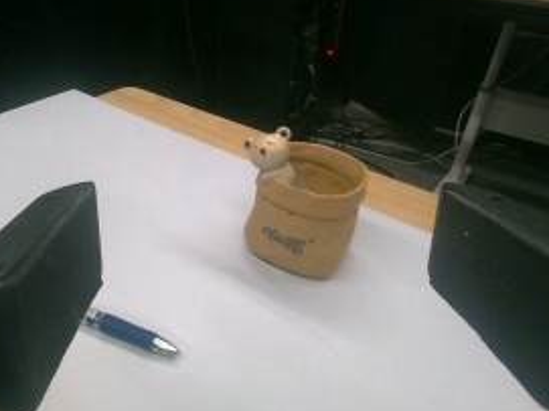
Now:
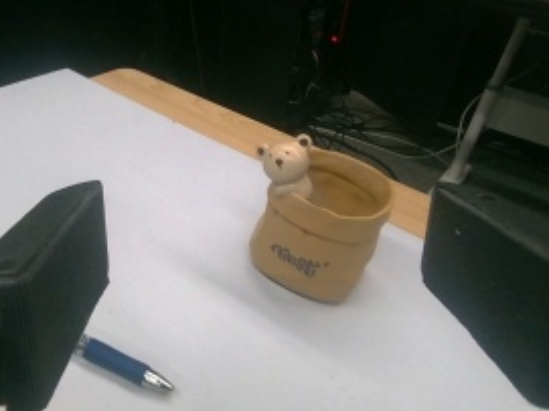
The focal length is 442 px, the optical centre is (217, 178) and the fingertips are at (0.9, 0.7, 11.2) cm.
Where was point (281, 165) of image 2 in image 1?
[264, 154]
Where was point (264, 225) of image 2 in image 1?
[254, 211]
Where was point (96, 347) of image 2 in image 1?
[109, 320]
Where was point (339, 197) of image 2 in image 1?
[322, 184]
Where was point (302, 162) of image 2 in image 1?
[283, 151]
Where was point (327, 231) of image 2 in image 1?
[308, 210]
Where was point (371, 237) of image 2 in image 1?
[349, 214]
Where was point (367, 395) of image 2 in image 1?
[352, 353]
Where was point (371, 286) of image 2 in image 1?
[356, 262]
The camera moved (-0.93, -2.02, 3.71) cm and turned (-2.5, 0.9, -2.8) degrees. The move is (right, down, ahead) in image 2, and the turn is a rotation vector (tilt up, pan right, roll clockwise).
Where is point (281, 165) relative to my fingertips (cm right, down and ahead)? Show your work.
Match in image 1: (264, 154)
Lens distortion: small
Corrected for the turn = (264, 154) rotated by (2.5, -0.9, 2.8) degrees = (259, 137)
Parallax in y = 137 - 165 = -28 px
Pixels from centre = 137 - 178 = -41 px
Depth = (focal length · move down - pixels from centre · move ahead) / parallax = (442 · (-2.02) - (-41) · 3.71) / (-28) = (-892.84 - (-152.11)) / (-28) = -740.73 / (-28) = 26.5 cm
Right of the camera = (x - centre x) · depth / focal length = (281 - 217) · 26.5 / 442 = 3.8 cm
Down from the camera = (y - centre y) · depth / focal length = (165 - 178) · 26.5 / 442 = -0.8 cm
Offset = (right, down, depth) - fingertips = (3.8, -0.8, 26.5) - (0.9, 0.7, 11.2) = (2.9, -1.5, 15.3) cm
Between the fingers? no
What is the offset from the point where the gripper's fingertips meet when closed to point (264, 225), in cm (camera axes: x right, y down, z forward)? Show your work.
Match in image 1: (254, 211)
Lens distortion: small
Corrected for the turn = (254, 211) rotated by (2.5, -0.9, 2.8) degrees = (246, 193)
Parallax in y = 193 - 225 = -32 px
Pixels from centre = 193 - 178 = 15 px
Depth = (focal length · move down - pixels from centre · move ahead) / parallax = (442 · (-2.02) - 15 · 3.71) / (-32) = (-892.84 - 55.65) / (-32) = -948.49 / (-32) = 29.6 cm
Right of the camera = (x - centre x) · depth / focal length = (264 - 217) · 29.6 / 442 = 3.1 cm
Down from the camera = (y - centre y) · depth / focal length = (225 - 178) · 29.6 / 442 = 3.1 cm
Offset = (right, down, depth) - fingertips = (3.1, 3.1, 29.6) - (0.9, 0.7, 11.2) = (2.2, 2.4, 18.4) cm
Between the fingers? no
